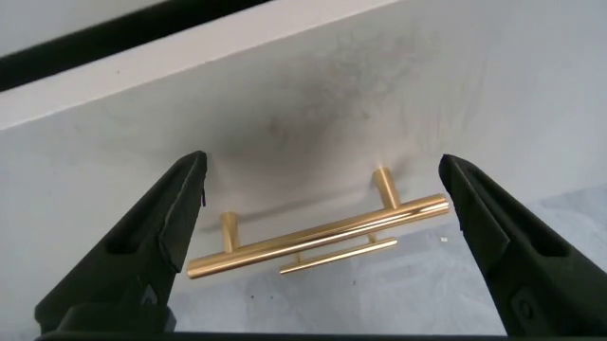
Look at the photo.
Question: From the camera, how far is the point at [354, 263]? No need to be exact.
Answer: 61 centimetres.

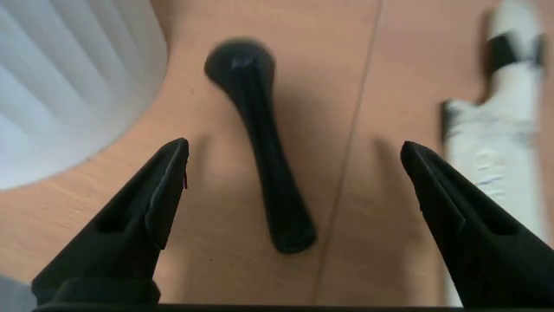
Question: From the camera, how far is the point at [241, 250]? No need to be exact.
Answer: 17 centimetres.

